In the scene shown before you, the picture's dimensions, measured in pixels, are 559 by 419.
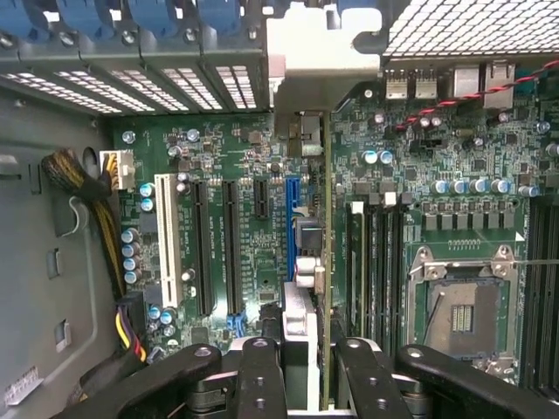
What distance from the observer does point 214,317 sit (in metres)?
0.235

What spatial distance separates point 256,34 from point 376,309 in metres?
0.190

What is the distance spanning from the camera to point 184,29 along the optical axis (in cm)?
11.1

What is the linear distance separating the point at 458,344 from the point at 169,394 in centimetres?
22.0

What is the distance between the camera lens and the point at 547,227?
8.97 inches

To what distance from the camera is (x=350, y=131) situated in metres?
0.223

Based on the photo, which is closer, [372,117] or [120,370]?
[120,370]

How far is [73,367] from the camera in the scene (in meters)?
0.185

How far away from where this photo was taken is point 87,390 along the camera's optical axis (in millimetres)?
170

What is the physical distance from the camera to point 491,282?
0.764 ft

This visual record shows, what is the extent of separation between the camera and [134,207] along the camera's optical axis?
227 mm

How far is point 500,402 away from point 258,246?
0.167m

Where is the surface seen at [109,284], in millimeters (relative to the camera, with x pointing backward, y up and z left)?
(-225, -46, 111)

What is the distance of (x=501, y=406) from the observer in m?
0.077

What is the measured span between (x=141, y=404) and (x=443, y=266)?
207 mm

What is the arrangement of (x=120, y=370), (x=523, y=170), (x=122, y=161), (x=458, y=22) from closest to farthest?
1. (x=458, y=22)
2. (x=120, y=370)
3. (x=122, y=161)
4. (x=523, y=170)

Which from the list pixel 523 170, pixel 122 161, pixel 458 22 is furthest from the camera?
pixel 523 170

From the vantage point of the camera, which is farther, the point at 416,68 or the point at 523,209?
the point at 523,209

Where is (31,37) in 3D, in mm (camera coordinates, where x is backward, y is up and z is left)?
(-107, 56, 78)

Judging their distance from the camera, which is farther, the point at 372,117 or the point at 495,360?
the point at 495,360

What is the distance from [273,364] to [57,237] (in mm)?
141

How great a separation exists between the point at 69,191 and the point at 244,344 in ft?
0.369

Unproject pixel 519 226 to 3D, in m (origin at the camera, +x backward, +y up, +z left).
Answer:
(-0.231, -0.009, -0.163)
